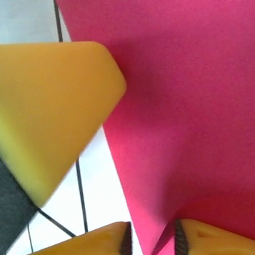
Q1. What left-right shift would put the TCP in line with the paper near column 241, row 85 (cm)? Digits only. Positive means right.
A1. 2.1

